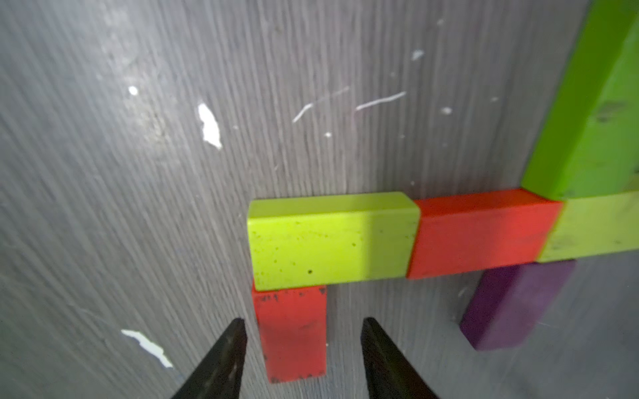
Q: L/R offset to the purple block @ (516,293) from the tips?
A: Right 9.3 centimeters
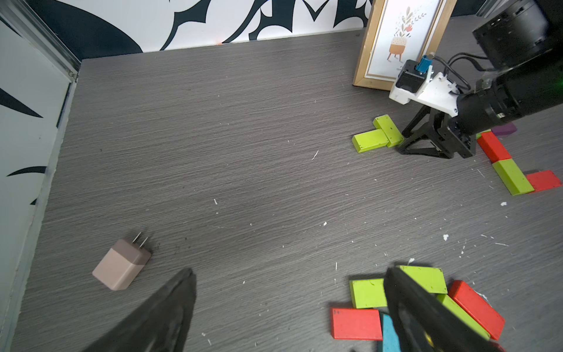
Q: L/R offset to the red block @ (356,324) from the tips?
A: Right 8.5 centimeters
